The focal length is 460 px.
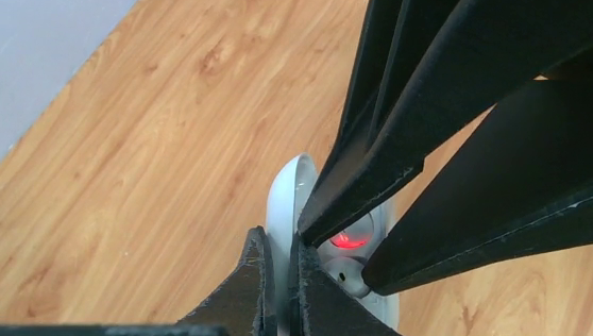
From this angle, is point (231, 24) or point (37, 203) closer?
point (37, 203)

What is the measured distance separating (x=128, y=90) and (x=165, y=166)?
11.9cm

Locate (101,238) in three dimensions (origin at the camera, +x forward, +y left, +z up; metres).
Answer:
(0.441, 0.190, -0.069)

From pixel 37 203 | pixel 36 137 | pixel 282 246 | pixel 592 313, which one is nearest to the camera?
pixel 282 246

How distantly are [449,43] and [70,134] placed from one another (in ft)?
1.69

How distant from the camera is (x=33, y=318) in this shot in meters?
0.41

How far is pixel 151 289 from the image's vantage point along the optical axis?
41.0 centimetres

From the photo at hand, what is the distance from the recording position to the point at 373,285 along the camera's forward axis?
0.14 metres

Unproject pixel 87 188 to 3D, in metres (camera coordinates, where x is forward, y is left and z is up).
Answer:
(0.470, 0.217, -0.022)

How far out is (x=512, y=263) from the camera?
0.38 metres

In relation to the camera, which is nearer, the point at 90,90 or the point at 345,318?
the point at 345,318

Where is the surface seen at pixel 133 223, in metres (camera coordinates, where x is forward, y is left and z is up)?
(0.445, 0.160, -0.055)

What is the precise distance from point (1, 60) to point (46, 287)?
0.777 ft

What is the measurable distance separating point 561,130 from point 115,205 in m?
0.43

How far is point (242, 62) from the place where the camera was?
524 millimetres

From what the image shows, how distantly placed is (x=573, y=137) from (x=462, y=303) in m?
0.30

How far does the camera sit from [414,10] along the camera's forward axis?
4.27 inches

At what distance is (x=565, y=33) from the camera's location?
2.58 inches

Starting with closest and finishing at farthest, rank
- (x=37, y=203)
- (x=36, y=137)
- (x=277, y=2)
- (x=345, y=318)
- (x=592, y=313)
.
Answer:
(x=345, y=318), (x=592, y=313), (x=37, y=203), (x=36, y=137), (x=277, y=2)

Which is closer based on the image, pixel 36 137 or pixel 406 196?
pixel 406 196

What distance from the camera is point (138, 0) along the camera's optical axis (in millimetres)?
598

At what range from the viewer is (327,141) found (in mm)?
459

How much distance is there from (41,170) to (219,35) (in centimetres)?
25.0
